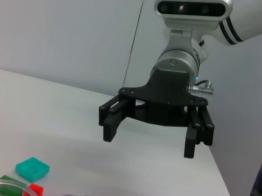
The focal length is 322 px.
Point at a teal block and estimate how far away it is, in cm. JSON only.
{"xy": [32, 169], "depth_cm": 42.1}
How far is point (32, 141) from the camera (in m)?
0.516
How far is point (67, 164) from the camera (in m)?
0.472
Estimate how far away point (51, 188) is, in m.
0.411
